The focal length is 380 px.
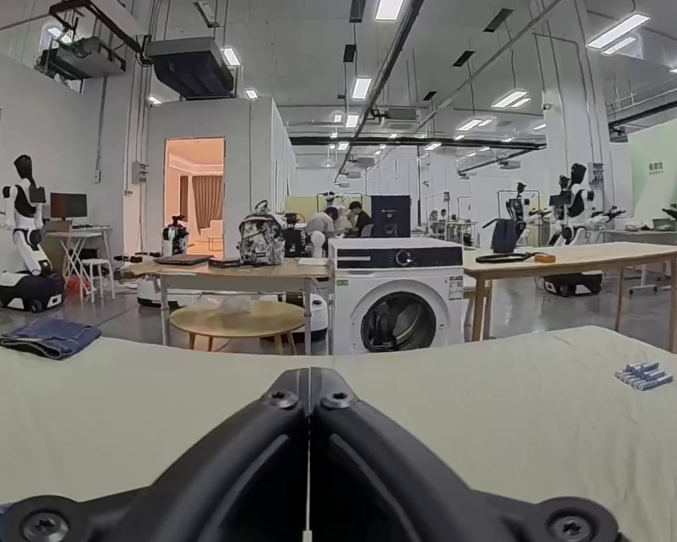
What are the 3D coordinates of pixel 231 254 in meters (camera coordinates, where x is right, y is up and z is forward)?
(-1.889, 0.269, 6.551)

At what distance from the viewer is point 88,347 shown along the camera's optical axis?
38.95 inches

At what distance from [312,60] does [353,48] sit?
112.6 centimetres

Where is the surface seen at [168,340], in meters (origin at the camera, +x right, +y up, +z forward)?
(-0.922, -0.409, 1.945)

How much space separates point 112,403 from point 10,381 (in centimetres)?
28.6

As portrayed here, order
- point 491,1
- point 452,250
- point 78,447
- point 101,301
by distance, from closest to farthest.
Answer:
point 78,447, point 452,250, point 101,301, point 491,1

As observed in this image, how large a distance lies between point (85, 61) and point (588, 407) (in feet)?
22.110

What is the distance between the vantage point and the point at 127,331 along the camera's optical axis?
9.591 ft

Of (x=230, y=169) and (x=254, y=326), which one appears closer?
(x=254, y=326)

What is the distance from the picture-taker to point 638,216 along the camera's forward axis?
4.426 meters

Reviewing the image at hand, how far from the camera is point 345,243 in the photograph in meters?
1.789

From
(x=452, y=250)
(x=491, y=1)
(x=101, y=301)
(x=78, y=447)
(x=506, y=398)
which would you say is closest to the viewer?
(x=78, y=447)

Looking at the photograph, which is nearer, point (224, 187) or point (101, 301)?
point (101, 301)

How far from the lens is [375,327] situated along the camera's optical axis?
1750 millimetres

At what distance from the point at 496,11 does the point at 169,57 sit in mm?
6648

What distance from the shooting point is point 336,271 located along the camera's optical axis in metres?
1.656

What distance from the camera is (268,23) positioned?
6.999 metres

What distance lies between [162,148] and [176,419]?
6.643 m

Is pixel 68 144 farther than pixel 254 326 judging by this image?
Yes

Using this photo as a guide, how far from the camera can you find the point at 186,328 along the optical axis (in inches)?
70.84

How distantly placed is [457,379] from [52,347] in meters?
1.098

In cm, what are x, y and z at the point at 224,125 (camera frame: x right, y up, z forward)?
(-204.2, 257.3, 621.7)

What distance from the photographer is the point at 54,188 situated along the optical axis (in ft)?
15.043
